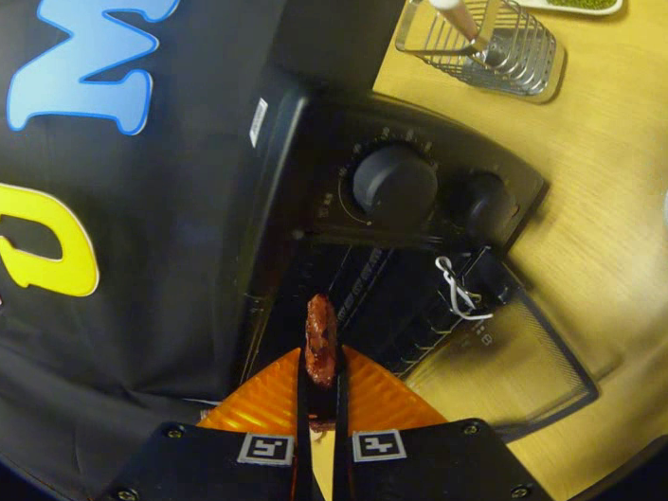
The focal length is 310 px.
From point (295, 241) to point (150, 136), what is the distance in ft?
1.333

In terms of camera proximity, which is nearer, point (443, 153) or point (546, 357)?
point (443, 153)

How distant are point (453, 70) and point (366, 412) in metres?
0.287

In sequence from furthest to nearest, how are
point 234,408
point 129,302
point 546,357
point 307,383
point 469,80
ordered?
point 129,302, point 469,80, point 546,357, point 307,383, point 234,408

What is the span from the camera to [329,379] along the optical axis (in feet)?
0.352

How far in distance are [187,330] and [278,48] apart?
2.139 ft

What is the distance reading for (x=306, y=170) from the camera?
0.107 m

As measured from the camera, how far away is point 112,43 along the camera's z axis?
24.4 cm

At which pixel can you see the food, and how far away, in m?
(322, 339), 0.114 m

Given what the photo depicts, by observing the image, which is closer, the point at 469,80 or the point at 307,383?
the point at 307,383

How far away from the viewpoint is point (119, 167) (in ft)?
1.248

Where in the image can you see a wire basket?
(495, 44)

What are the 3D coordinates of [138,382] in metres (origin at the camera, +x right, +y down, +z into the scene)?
(-0.501, 0.413, 0.606)

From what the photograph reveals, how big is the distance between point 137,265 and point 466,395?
1.919 feet

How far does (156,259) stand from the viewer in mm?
509

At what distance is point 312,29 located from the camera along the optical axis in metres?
0.321

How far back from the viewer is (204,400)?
692mm

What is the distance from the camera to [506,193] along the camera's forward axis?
14.6 cm

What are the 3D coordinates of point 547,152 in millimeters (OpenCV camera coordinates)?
(173, -83, 186)
